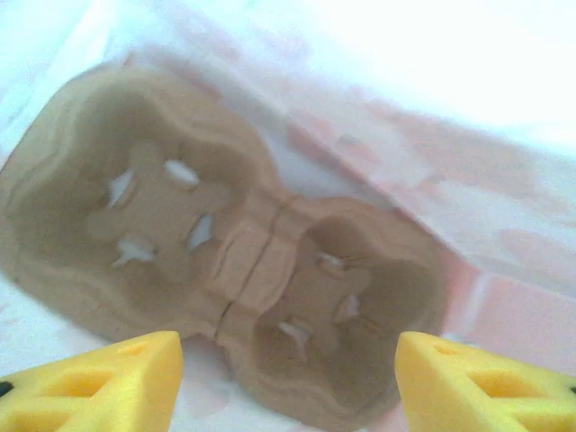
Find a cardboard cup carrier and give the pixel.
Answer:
(226, 261)

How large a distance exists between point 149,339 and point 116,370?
0.01 metres

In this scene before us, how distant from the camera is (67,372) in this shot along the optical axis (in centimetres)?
7.0

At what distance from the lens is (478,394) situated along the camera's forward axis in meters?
0.06

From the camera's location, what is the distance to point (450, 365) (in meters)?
0.07

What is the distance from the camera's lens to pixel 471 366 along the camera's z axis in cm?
7.1

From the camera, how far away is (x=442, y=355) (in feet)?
0.25

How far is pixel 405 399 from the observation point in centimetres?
8.8

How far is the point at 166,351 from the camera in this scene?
0.08 meters

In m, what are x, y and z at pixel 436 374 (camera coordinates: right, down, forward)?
(0.031, 0.032, 0.070)

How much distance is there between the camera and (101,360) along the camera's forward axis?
73mm

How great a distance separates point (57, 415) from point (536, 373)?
0.286ft

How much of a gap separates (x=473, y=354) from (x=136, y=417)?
7.0 cm

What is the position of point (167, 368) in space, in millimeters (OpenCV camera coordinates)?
(-28, 36, 84)
